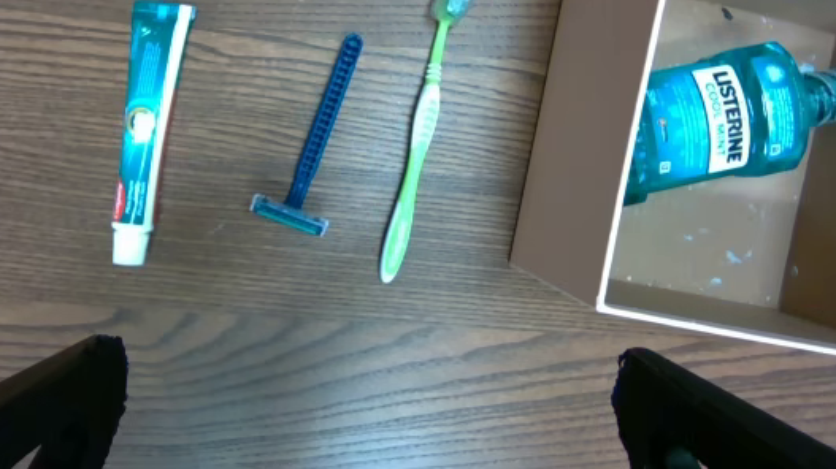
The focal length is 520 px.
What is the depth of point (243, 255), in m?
0.297
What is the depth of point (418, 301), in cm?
30.7
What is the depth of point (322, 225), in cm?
28.1
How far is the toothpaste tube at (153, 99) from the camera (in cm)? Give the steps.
Physical size ≈ 14.4 cm
Edges: (133, 264), (166, 2)
Size in pixels = sqrt((166 - 133)^2 + (264 - 2)^2) = 264 px
Distance from the camera = focal length * physical size / size in pixels = 520 * 14.4 / 264 = 28.4 cm
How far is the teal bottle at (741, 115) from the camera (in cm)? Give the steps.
Physical size ≈ 7.2 cm
Edges: (728, 50), (754, 174)
Size in pixels = sqrt((754 - 728)^2 + (174 - 50)^2) = 127 px
Distance from the camera = focal length * physical size / size in pixels = 520 * 7.2 / 127 = 29.5 cm
